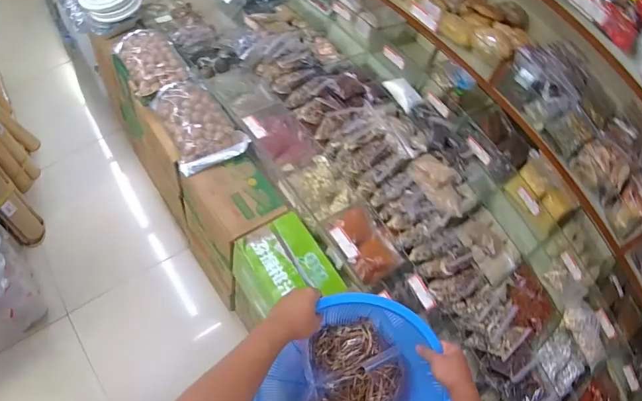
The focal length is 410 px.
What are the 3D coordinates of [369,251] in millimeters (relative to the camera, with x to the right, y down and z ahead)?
(131, 133, 1070)

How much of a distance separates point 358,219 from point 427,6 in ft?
1.979

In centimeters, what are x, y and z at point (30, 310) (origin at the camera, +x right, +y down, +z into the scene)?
(-117.9, 42.1, 130.5)

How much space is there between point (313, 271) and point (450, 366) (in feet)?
1.675

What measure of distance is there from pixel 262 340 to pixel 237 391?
0.085m

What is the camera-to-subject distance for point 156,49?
4.207 ft

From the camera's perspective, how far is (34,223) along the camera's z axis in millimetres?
1509

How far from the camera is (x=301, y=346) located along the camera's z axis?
71.6cm

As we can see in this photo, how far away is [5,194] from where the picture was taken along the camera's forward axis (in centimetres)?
129.8

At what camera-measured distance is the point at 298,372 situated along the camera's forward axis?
2.294 ft

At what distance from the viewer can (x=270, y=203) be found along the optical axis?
1.127m

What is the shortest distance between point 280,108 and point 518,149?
0.760m

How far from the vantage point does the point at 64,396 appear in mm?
1503

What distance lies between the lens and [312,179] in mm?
1137

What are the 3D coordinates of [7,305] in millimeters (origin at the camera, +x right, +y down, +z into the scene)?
(-1185, 369, 1168)

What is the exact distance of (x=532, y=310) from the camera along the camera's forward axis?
103.2 centimetres
